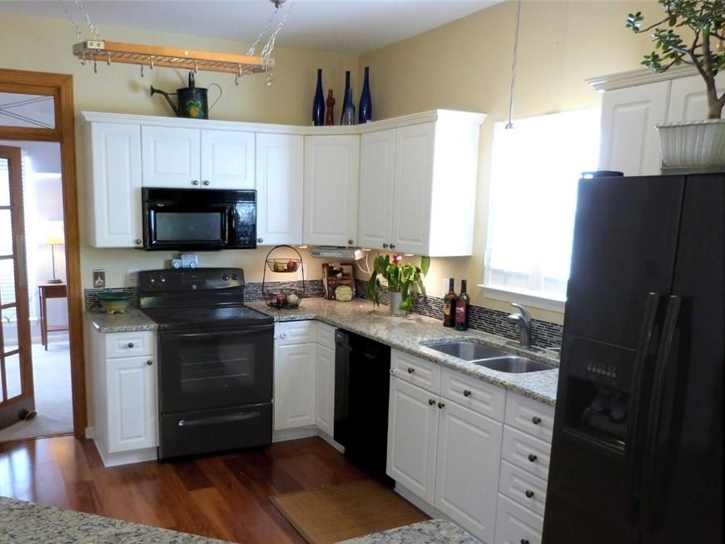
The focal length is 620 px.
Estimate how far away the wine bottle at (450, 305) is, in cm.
383.7
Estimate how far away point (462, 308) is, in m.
3.70
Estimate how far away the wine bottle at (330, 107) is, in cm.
439.9
